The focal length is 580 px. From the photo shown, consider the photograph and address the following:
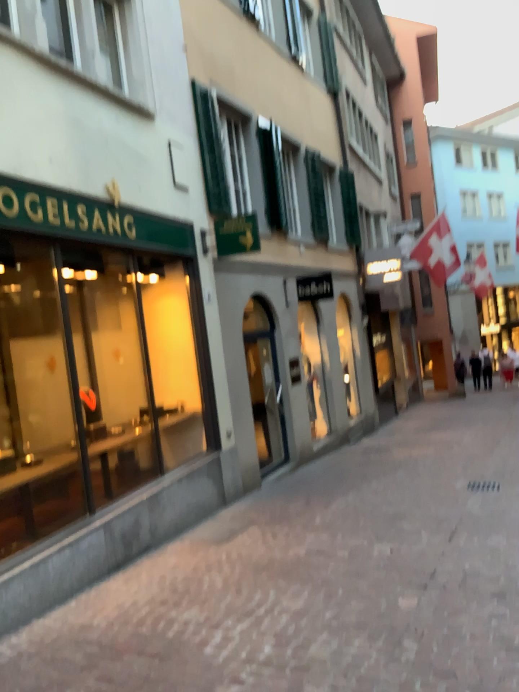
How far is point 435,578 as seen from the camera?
388 centimetres

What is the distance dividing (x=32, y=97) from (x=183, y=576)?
374 centimetres

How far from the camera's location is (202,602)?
12.6 feet

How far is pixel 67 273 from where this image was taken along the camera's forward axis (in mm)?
4699

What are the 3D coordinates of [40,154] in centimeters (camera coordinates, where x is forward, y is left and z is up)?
(428, 161, 137)

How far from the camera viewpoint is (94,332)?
496cm

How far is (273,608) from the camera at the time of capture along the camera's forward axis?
3.63 metres

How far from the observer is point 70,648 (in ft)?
11.0

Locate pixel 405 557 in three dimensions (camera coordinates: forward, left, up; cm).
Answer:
(433, -110, -164)

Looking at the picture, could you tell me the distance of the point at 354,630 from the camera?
10.6 feet

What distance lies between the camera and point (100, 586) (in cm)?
434

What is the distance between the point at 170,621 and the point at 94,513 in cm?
144

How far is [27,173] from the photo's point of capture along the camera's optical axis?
4207mm

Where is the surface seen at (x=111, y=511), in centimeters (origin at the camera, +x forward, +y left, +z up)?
(475, 121, -142)
